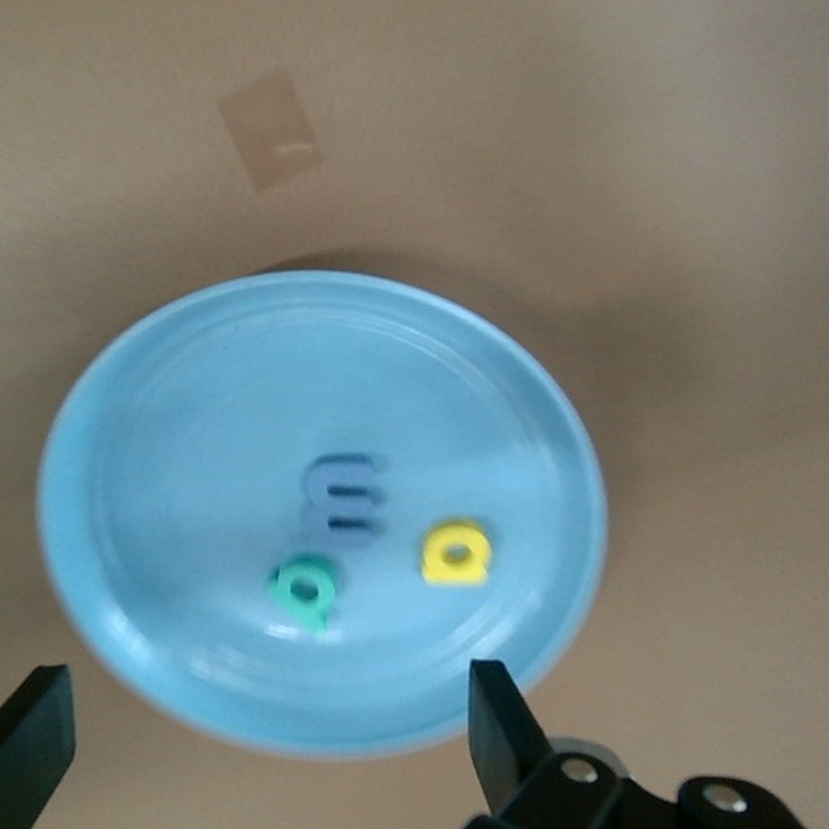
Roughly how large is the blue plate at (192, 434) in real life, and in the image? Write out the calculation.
Physical size ≈ 19.8 cm
Edge pixels: (38, 513), (607, 513)
Size in the image = 607 - 38 = 569 px
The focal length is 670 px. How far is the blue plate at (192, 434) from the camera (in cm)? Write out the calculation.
Distance = focal length · physical size / size in the image = 670 · 19.8 / 569 = 23.3 cm
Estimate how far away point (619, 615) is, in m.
0.270
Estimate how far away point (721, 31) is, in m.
0.190
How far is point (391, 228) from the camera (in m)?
0.217
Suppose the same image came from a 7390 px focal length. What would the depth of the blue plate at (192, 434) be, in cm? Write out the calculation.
Distance = focal length · physical size / size in the image = 7390 · 19.8 / 569 = 257.2 cm
